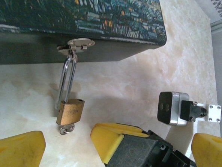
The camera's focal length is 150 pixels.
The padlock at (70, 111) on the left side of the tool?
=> yes
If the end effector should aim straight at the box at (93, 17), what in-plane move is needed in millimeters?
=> 20 left and 70 up
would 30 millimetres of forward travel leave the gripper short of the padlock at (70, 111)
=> yes
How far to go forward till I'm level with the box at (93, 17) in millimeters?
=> 59
